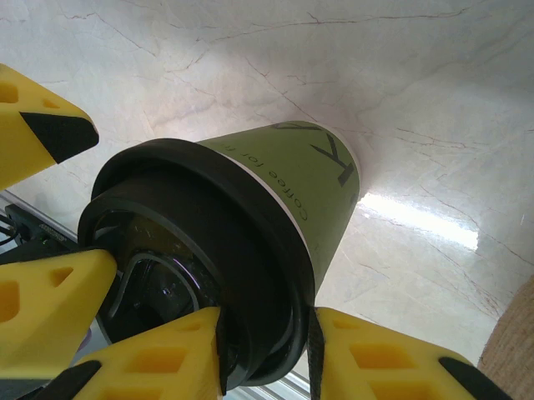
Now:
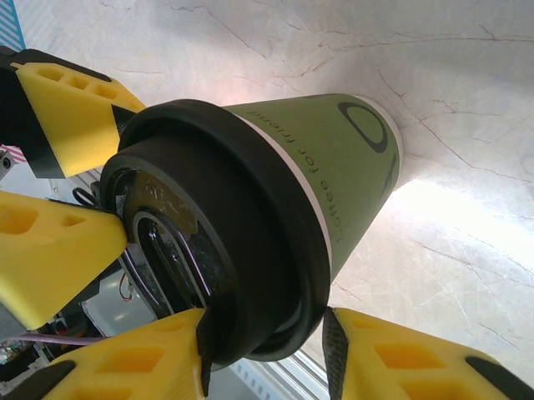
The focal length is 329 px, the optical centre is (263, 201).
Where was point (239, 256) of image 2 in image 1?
moved
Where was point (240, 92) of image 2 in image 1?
[139, 90]
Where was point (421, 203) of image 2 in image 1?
hidden
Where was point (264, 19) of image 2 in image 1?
[148, 21]
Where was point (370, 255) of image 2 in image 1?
hidden
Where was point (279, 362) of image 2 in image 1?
hidden
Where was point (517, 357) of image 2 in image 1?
[389, 284]
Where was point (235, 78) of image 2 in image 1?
[133, 78]
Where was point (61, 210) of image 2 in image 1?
moved
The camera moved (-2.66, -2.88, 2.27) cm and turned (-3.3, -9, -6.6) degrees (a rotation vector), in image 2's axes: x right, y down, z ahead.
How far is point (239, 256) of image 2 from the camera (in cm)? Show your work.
In image 1: it moved, so can't triangulate
Depth ≈ 7.5 cm
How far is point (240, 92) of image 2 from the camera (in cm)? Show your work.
In image 1: (139, 90)
Lens distortion: small
Without the rotation = (139, 90) rotated by (3.3, 9, 6.6) degrees = (207, 63)
Disparity in x = 207 - 240 = -33 px
Pixels from centre = 207 - 263 = -56 px
Depth = (focal length * move right - pixels from centre * move ahead) / disparity = (329 * (-2.66) - (-56) * 2.27) / (-33) = (-875.14 - (-127.12)) / (-33) = -748.02 / (-33) = 22.7 cm
